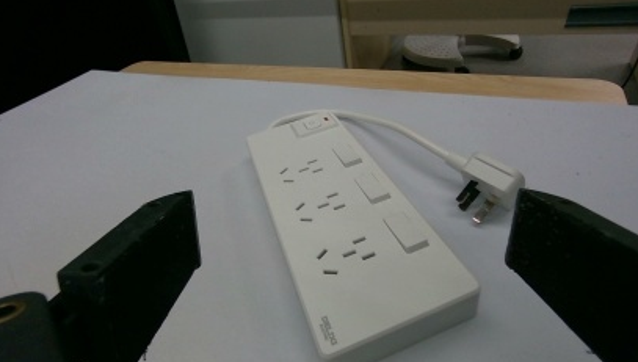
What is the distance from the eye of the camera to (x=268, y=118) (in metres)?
0.380

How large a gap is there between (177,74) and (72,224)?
359 millimetres

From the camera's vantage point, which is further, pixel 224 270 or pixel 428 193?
pixel 428 193

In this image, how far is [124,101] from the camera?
0.493m

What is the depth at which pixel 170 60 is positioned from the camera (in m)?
1.516

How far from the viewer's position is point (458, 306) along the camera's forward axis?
6.53 inches

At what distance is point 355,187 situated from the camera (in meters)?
0.234

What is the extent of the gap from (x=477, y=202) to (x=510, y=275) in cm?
5.9

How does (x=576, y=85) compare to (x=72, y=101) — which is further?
(x=72, y=101)

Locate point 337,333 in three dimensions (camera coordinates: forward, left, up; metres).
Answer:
(0.161, -0.009, -0.072)

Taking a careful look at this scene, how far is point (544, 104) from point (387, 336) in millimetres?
278

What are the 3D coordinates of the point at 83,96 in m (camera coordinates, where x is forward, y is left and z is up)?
(0.538, 0.372, 0.134)

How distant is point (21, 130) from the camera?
0.471 meters

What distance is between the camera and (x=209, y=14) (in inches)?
59.45

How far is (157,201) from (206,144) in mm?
289

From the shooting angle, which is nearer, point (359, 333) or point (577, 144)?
point (359, 333)

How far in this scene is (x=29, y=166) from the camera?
384mm
